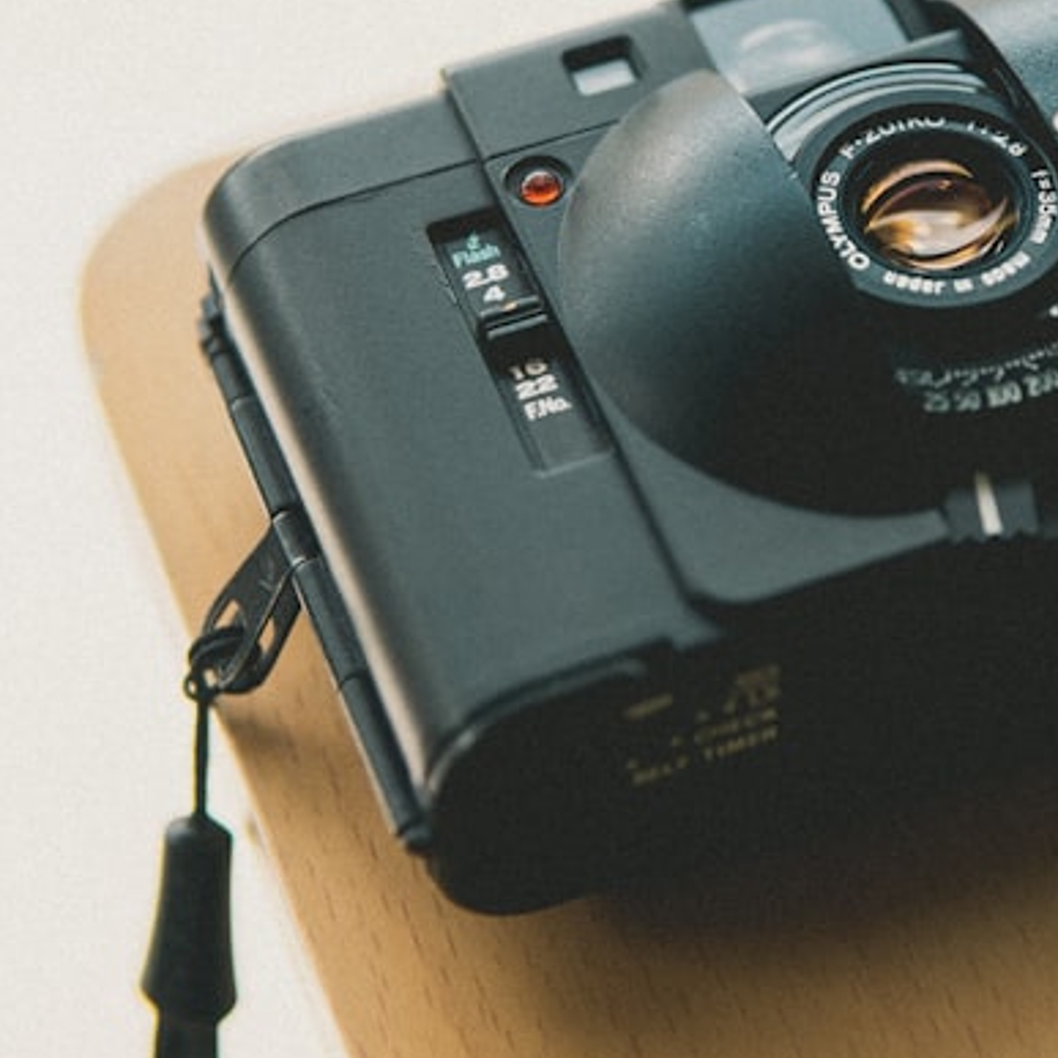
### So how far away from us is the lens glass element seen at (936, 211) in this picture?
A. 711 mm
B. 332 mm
B

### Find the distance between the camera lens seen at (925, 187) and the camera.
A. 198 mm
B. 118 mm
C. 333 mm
C

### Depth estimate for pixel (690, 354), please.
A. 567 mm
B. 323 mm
B

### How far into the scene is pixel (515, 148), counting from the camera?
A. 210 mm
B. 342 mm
B

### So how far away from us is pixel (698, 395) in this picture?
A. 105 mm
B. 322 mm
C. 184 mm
B

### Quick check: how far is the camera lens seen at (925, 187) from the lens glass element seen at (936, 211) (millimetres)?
2 mm

